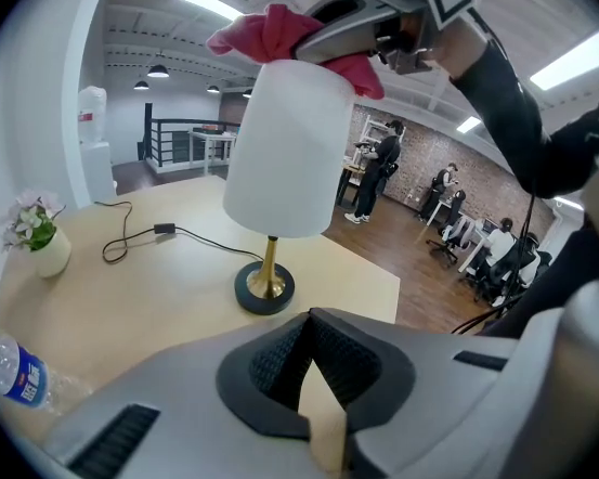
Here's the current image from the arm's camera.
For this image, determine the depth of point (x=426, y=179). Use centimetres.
About 348.6 cm from the camera.
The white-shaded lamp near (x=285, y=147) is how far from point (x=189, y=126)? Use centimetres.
Estimated: 428.8 cm.
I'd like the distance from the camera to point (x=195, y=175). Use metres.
2.795 m, roughly.
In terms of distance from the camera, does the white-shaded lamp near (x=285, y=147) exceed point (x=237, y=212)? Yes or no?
No
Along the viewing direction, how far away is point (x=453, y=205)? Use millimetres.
Roughly 2129 mm.
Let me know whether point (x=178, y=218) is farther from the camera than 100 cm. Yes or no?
No
